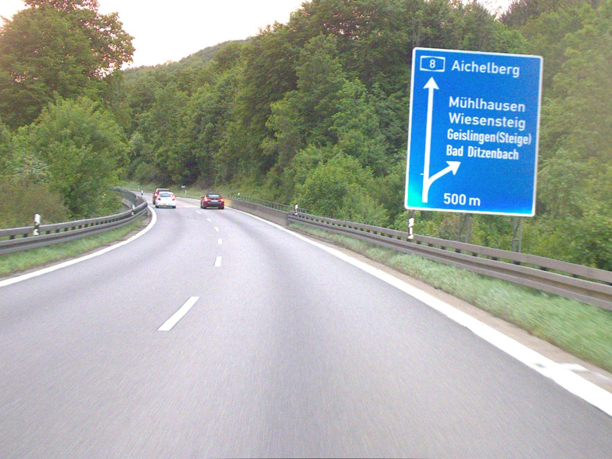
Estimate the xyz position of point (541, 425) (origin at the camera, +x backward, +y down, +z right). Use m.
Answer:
(-9.45, 1.41, 1.70)

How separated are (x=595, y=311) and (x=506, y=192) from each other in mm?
29210

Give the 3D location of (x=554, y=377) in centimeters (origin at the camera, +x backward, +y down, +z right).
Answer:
(-1224, 138, 232)

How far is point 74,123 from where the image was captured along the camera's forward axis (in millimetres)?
68838

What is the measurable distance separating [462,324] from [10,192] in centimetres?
3027

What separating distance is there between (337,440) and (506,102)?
122ft

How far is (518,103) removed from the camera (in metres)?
45.0

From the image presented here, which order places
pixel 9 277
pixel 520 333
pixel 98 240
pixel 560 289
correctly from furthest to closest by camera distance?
pixel 98 240 → pixel 9 277 → pixel 560 289 → pixel 520 333

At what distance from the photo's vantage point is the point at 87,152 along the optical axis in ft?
194

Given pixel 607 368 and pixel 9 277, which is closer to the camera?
pixel 607 368

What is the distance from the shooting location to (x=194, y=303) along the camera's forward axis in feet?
68.0

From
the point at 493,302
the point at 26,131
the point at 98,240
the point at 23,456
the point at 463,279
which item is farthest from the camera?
the point at 26,131

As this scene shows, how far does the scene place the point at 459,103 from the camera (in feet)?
147

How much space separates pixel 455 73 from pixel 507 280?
21.9m

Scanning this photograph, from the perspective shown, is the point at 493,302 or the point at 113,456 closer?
the point at 113,456

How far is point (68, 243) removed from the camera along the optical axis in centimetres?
3973

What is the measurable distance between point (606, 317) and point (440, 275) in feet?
40.5

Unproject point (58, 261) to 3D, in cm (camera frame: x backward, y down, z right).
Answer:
(-3422, 83, -645)

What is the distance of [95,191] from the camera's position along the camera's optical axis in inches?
2751

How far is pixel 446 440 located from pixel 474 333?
7.84m

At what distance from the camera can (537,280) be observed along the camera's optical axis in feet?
69.4

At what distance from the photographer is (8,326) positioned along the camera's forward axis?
54.8 ft

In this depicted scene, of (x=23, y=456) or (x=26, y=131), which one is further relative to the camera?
(x=26, y=131)
